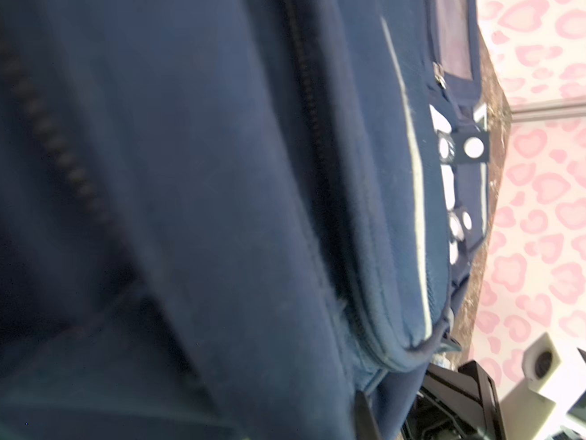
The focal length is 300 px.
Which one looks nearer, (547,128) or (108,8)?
(108,8)

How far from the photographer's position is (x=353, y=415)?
7.5cm

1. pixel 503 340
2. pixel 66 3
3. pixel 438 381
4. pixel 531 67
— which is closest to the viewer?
pixel 66 3

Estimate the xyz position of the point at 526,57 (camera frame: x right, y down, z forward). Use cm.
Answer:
(47.4, -30.8, 55.6)

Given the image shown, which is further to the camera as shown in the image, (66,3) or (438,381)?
(438,381)

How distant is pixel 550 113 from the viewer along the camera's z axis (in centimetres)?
66.3

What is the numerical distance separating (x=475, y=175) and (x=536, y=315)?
23.12 inches

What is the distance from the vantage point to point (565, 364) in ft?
0.525

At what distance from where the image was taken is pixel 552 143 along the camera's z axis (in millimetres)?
670

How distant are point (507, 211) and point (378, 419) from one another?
81.3 cm

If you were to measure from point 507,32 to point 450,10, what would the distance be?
382 mm

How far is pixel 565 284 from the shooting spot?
601mm

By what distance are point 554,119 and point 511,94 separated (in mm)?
132

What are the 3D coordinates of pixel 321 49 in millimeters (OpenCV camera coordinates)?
(7, -36, 69)

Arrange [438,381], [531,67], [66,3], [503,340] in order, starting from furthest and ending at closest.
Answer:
[503,340] > [531,67] > [438,381] > [66,3]

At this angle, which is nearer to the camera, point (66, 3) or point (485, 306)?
point (66, 3)

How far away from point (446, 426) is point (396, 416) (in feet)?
0.477

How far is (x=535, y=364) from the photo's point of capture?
0.184 metres

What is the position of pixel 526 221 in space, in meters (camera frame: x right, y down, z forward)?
(0.596, 0.002, 0.681)

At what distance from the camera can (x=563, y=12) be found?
17.68 inches

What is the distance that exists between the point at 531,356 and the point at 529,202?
2.179 feet

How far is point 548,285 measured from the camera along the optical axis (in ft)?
2.044

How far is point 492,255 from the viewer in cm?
72.0
